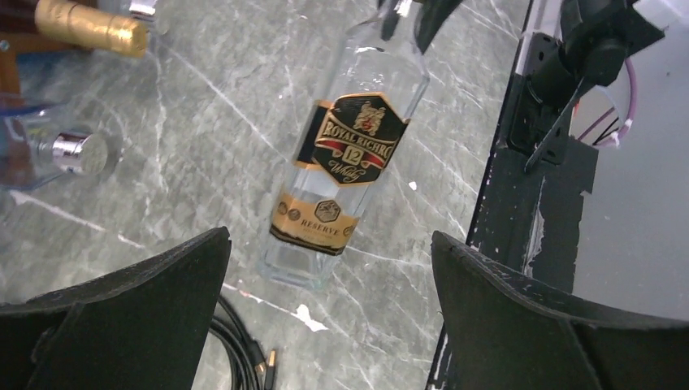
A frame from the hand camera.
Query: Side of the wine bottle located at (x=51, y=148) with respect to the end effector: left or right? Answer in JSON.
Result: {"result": "left"}
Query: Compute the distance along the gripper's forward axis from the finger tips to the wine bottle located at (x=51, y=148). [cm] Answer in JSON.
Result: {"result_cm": 11.4}
